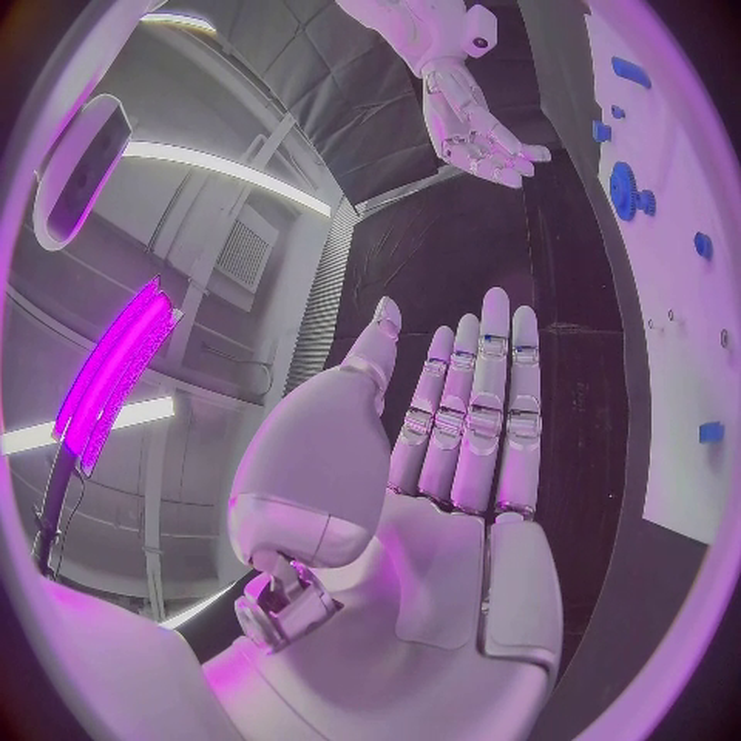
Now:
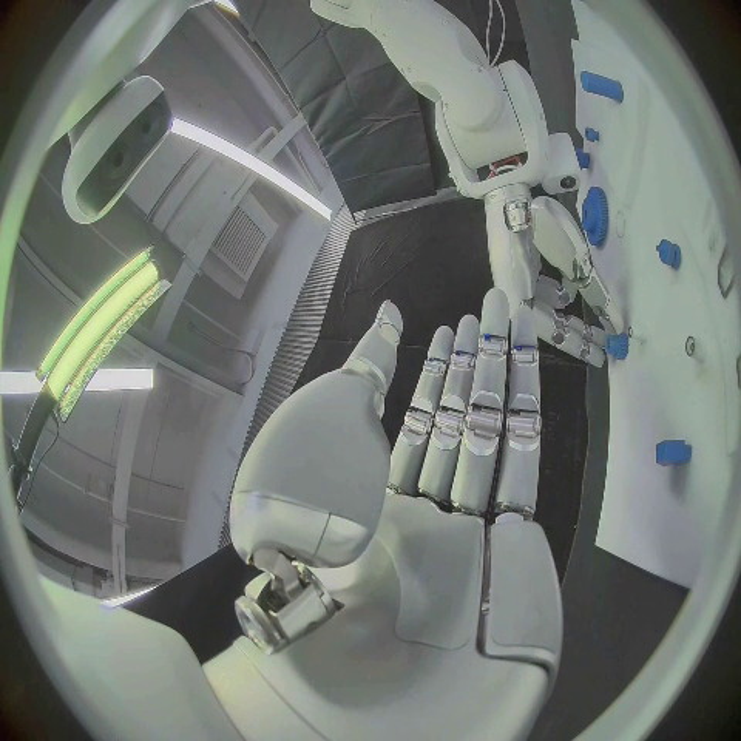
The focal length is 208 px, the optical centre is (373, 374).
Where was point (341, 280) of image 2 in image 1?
[351, 275]
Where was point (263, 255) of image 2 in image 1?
[267, 264]
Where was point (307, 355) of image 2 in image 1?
[325, 357]
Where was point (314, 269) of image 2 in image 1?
[320, 269]
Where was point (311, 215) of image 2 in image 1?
[310, 215]
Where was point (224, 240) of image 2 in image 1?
[227, 255]
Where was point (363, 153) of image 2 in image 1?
[358, 143]
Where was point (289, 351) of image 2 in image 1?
[305, 355]
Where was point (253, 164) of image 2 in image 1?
[247, 174]
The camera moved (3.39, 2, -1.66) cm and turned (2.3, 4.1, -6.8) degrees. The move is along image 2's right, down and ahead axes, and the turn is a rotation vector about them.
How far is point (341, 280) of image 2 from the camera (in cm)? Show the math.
In image 1: (351, 275)
Lens distortion: too large to triangulate
Estimated depth ≈ 133.0 cm
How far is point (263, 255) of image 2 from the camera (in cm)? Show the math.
In image 1: (267, 264)
Lens distortion: too large to triangulate
Estimated depth ≈ 178.1 cm
